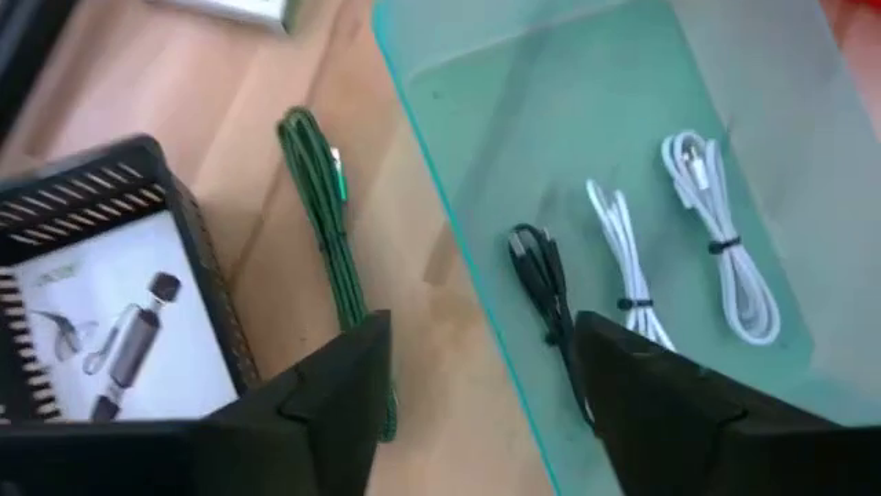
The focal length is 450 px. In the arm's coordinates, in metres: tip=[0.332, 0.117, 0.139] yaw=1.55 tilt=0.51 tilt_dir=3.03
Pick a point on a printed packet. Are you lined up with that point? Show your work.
Printed packet: at (97, 309)
Going straight down, the gripper lands at: (453, 326)
Offset right in the image ≈ -0.170 m
Offset up in the image ≈ 0.007 m
Image right, in the arm's axes = (cos(yaw), sin(yaw)) = (cos(1.55), sin(1.55)) = (0.021, 1.000)
Image up, in the arm's axes = (-sin(yaw), cos(yaw)) = (-1.000, 0.021)
Move = offset right × image right + offset up × image up = -0.170 × (0.021, 1.000) + 0.007 × (-1.000, 0.021) = (-0.011, -0.170) m
Goal = tip + move = (0.332, 0.117) + (-0.011, -0.170) = (0.321, -0.053) m
Length of the move = √((-0.011)² + (-0.170)²) = 0.170 m
Lined up (within 0.02 m)? 0.170 ≥ 0.02, so no
